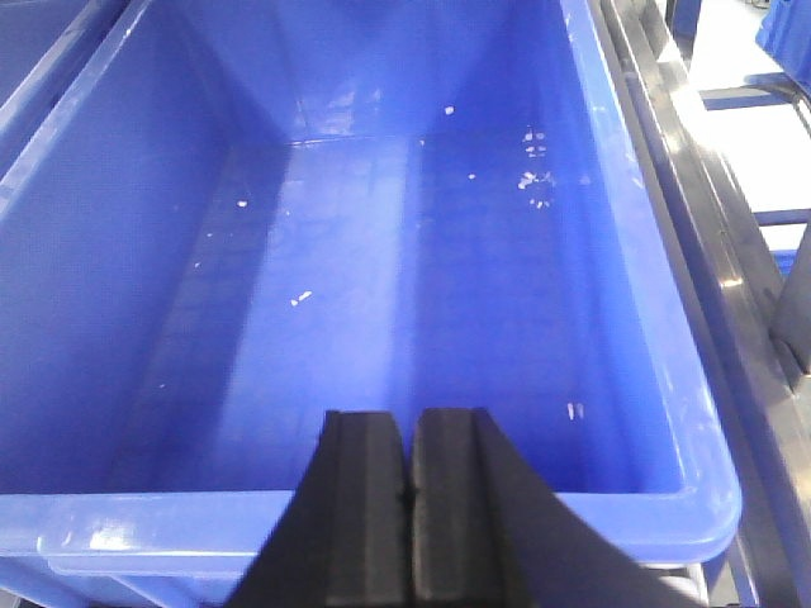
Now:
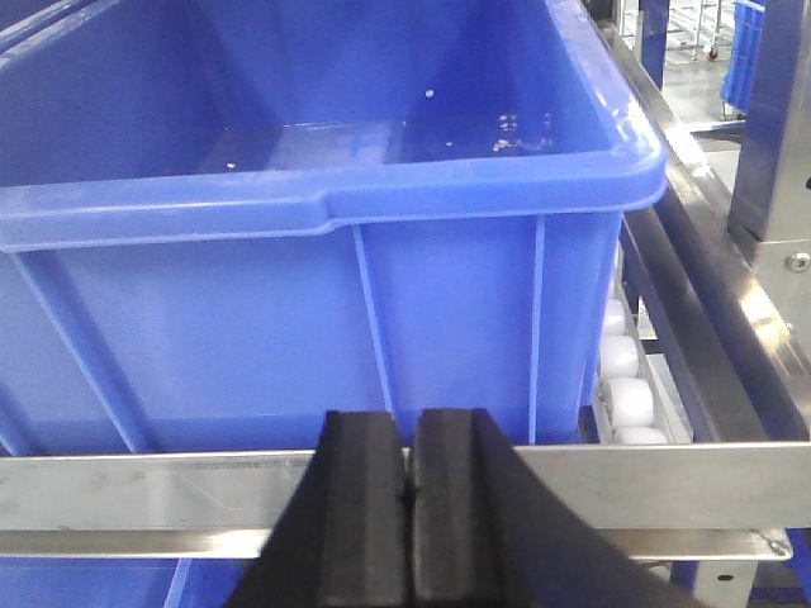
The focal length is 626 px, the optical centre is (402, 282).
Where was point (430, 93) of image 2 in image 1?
[449, 109]
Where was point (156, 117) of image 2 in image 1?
[163, 175]
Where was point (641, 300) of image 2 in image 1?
hidden
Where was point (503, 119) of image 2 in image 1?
[529, 140]
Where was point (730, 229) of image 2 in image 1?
[772, 336]
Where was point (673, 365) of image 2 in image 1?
hidden
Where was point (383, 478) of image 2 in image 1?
on the gripper
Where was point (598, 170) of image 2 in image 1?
[671, 528]
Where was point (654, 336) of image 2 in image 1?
hidden
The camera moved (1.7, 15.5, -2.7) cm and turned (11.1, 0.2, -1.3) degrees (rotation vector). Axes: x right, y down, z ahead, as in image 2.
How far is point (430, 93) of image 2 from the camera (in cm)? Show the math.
Same point in image 1: (449, 109)
Lens distortion: small
With the camera's turn undone = (449, 109) rotated by (-11.1, -0.2, 1.3) degrees = (448, 235)
Shift in y = 235 - 93 = 142 px
Pixels from centre = 235 - 282 = -47 px
Depth = (focal length * move down - pixels from centre * move ahead) / shift = (626 * 15.5 - (-47) * (-2.7)) / 142 = (9703 - 126.9) / 142 = 9576.1 / 142 = 67.4 cm
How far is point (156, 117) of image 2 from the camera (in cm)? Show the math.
Same point in image 1: (163, 175)
Lens distortion: small
With the camera's turn undone = (163, 175) rotated by (-11.1, -0.2, 1.3) degrees = (165, 292)
Shift in y = 292 - 117 = 175 px
Pixels from centre = 292 - 282 = 10 px
Depth = (focal length * move down - pixels from centre * move ahead) / shift = (626 * 15.5 - 10 * (-2.7)) / 175 = (9703 - (-27)) / 175 = 9730 / 175 = 55.6 cm
